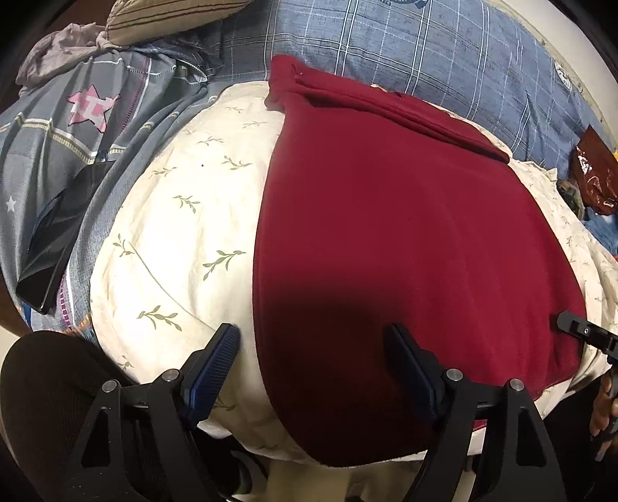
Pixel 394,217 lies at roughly 6 inches from the camera.
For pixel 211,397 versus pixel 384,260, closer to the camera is pixel 211,397.
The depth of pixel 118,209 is 5 inches.
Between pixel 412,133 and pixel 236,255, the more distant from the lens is pixel 412,133.
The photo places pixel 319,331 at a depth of 4 inches.
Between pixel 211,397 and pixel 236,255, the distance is 3 inches.
